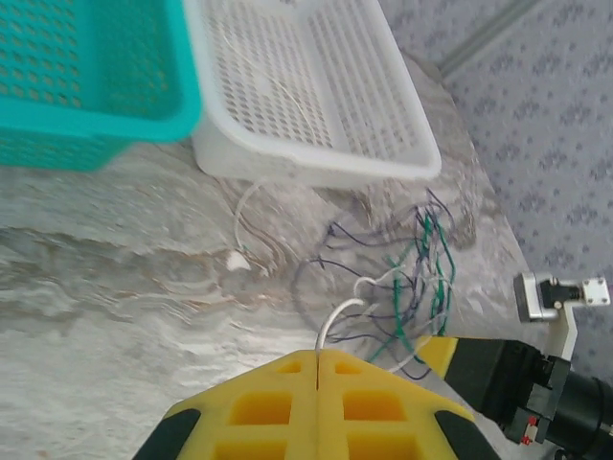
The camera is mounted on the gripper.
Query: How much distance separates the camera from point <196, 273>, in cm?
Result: 29.6 centimetres
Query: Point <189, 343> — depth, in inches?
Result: 10.7 inches
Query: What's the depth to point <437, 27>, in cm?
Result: 74.8 centimetres
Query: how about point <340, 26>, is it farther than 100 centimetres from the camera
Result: No
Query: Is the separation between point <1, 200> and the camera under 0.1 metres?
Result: No
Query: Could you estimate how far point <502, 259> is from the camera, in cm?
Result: 62.8 centimetres
